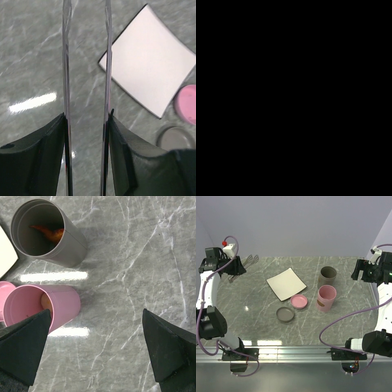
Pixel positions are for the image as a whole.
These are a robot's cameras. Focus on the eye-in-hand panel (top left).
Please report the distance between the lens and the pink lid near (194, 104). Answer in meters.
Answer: Estimated at 0.456 meters.
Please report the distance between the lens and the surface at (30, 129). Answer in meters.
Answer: Estimated at 0.345 meters.
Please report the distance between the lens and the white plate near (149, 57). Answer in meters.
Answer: Estimated at 0.420 meters.
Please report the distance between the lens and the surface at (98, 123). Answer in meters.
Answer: Estimated at 0.387 meters.
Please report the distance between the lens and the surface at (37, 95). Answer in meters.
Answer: Estimated at 0.352 meters.
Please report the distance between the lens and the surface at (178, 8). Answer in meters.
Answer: Estimated at 0.467 meters.
